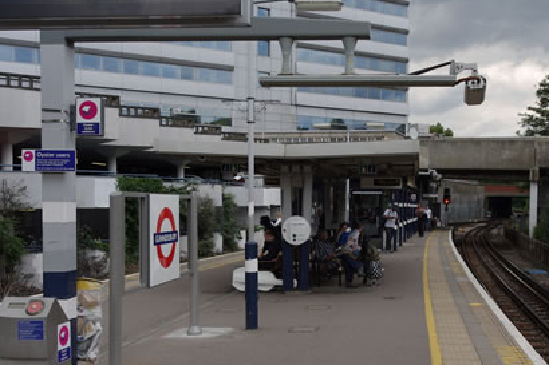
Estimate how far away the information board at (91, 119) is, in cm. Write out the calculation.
Opposite edges: (90, 97), (90, 136)
True span ≈ 36.7 cm
Span in pixels = 136 - 97 = 39 px
Focal length ≈ 680 px
Depth = focal length * true span / span in pixels = 680 * 36.7 / 39 = 639.9 cm
